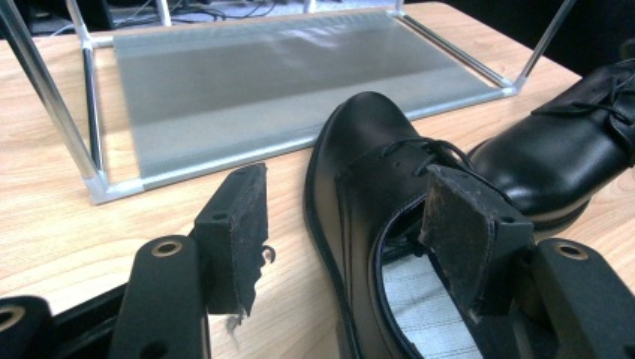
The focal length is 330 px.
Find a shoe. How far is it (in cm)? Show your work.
Pixel: (560, 153)
Edge pixels: (547, 103), (601, 187)
Span in the image = sqrt((601 - 547)**2 + (187 - 103)**2) = 100 px
True span ~ 8.0 cm
Depth = focal length * true span / span in the image = 330 * 8.0 / 100 = 26.4 cm
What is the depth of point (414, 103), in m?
0.38
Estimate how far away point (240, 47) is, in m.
0.43
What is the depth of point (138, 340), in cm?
4.7
